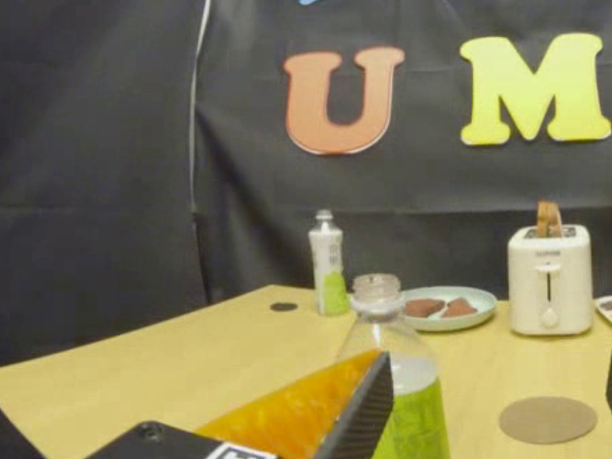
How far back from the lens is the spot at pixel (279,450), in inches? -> 3.9 in.
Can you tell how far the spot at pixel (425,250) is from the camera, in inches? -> 38.1 in.
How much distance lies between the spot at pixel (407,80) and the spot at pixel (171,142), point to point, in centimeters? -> 63.1 cm.
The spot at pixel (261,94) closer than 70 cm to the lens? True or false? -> False.
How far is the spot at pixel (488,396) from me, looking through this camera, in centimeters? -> 42.4 cm.
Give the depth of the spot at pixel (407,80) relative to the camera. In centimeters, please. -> 97.0 cm.
